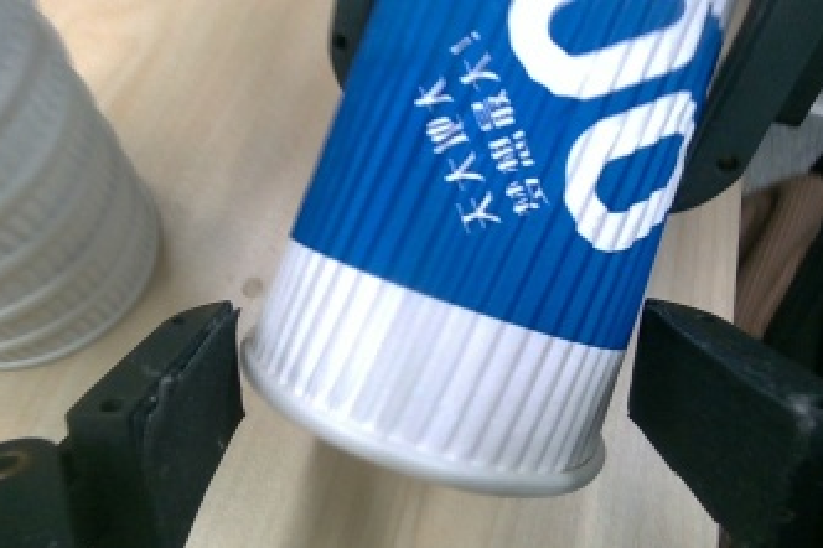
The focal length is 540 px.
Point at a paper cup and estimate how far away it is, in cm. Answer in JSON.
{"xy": [432, 348], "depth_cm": 6.5}
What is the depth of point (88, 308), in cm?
14.6
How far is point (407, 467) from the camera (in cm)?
6.7
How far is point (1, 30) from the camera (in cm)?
9.3
